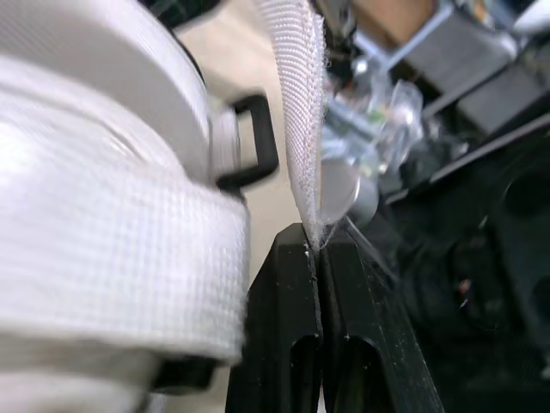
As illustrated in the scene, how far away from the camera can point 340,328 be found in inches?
2.33

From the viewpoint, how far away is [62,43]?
0.233 ft

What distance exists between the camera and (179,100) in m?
0.087

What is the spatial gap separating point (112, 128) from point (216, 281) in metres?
0.039

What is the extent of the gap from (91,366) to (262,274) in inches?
1.34

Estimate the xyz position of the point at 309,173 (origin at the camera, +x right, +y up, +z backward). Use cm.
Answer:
(0.7, 0.7, -7.4)

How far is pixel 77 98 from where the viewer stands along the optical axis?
6.8cm

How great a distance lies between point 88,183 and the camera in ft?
0.184

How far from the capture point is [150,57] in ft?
0.263

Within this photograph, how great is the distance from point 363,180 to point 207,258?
33.9 cm

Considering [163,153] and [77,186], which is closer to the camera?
[77,186]

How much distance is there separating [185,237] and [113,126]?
0.030 metres

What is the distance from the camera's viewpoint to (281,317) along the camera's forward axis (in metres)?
0.058

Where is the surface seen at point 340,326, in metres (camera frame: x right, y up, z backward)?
(0.011, -0.021, -0.059)

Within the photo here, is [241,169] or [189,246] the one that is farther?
[241,169]

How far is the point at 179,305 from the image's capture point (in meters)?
0.057

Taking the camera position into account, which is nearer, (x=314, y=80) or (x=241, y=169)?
(x=314, y=80)

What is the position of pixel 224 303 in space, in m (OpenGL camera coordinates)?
(-0.009, -0.018, -0.062)

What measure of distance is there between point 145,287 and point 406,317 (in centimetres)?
4.9

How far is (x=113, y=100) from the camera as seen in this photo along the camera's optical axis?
0.254ft
